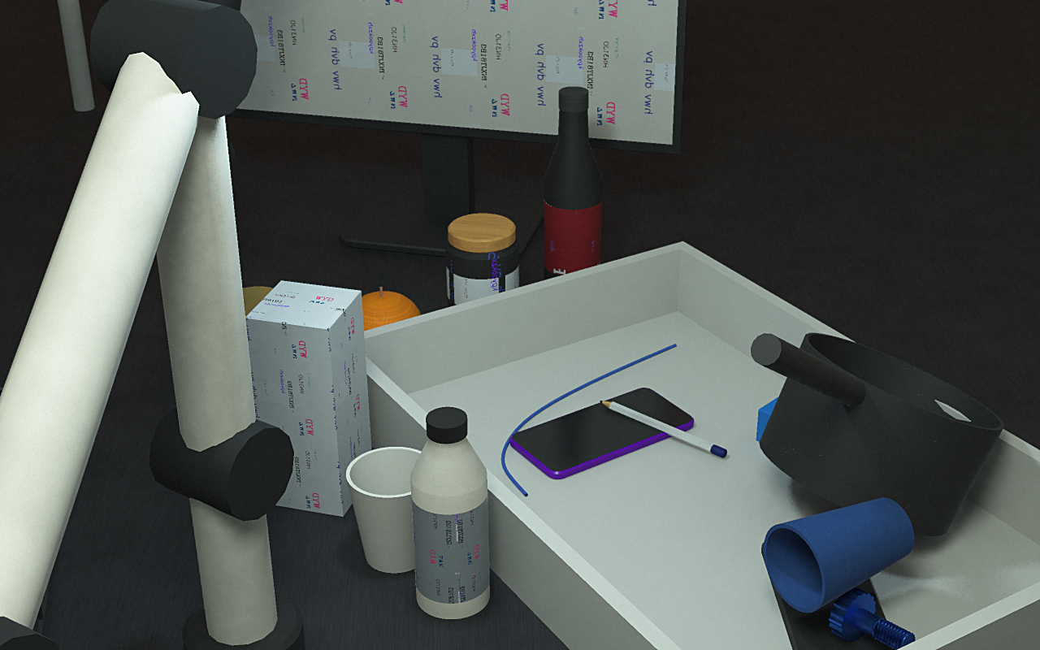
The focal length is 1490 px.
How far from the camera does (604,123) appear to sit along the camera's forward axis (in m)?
1.651

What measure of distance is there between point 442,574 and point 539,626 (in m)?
0.084

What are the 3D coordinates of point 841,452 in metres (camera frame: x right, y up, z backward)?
(0.244, -0.097, -1.132)

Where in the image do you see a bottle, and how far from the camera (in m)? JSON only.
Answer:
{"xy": [450, 520], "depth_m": 1.083}

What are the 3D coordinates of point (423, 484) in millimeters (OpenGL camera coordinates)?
(-70, -116, -1079)

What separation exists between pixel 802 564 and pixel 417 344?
1.501 ft

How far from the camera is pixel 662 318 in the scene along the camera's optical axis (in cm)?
154.6

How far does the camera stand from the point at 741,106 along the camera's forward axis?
212.4cm

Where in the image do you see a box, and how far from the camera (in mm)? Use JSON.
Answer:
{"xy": [313, 387], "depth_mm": 1190}

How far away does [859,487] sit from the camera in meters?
1.129

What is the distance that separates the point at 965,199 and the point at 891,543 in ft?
2.826

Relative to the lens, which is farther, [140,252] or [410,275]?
[410,275]

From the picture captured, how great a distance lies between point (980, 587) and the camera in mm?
1150

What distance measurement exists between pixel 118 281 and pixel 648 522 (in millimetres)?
582

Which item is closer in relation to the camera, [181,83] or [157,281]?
[181,83]

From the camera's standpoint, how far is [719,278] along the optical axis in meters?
1.481

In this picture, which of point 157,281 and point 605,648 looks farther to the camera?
point 157,281

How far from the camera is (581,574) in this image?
1051 millimetres

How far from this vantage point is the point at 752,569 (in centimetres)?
117.1
